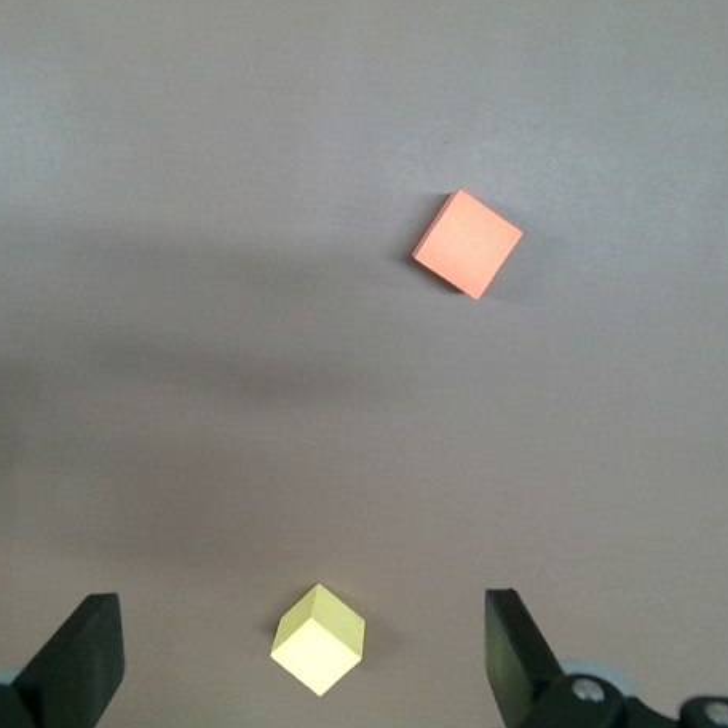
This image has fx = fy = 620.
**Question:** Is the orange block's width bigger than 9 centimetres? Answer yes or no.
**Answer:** No.

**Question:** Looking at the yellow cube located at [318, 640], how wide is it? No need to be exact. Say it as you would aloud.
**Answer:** Eight centimetres.

